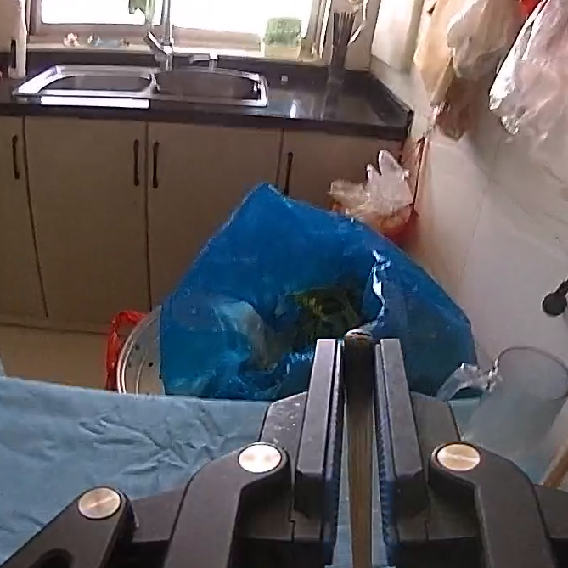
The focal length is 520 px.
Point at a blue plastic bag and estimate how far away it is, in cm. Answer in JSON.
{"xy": [234, 340], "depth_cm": 74.7}
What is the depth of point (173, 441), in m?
0.477
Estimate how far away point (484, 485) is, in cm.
7.0
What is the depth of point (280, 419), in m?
0.092
